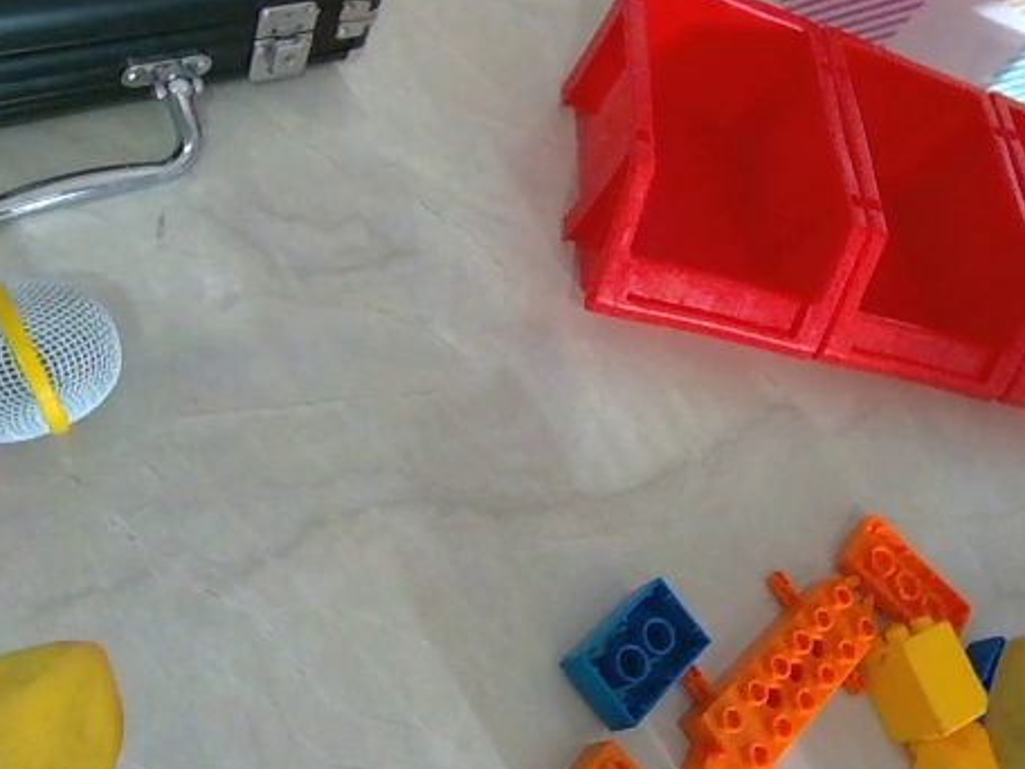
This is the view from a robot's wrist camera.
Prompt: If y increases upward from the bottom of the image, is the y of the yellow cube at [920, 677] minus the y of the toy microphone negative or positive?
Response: negative

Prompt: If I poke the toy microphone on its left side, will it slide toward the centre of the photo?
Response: yes

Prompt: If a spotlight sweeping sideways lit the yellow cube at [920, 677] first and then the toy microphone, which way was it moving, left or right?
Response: left

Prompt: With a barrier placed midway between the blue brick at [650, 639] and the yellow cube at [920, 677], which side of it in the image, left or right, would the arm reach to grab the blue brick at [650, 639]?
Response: left

